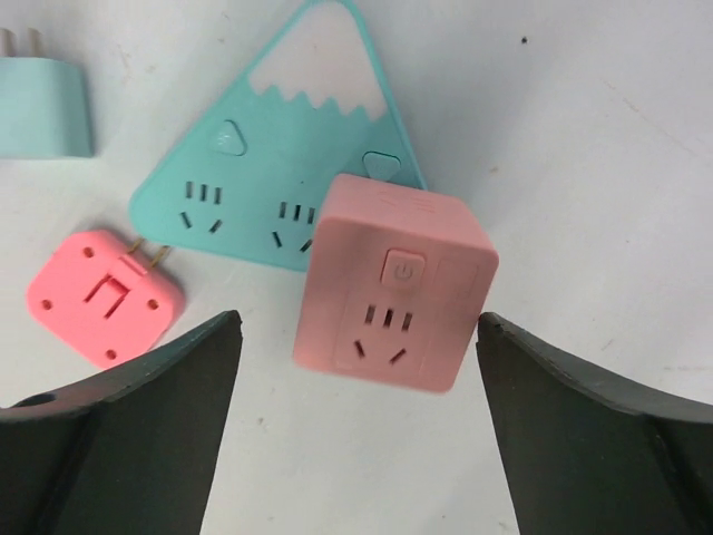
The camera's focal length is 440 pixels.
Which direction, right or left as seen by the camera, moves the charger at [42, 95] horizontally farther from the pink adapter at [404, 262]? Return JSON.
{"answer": "left"}
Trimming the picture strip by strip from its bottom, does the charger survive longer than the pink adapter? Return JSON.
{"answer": "yes"}
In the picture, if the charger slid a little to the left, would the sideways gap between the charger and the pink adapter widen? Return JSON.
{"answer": "yes"}
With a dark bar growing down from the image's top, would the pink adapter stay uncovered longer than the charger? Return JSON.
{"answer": "yes"}
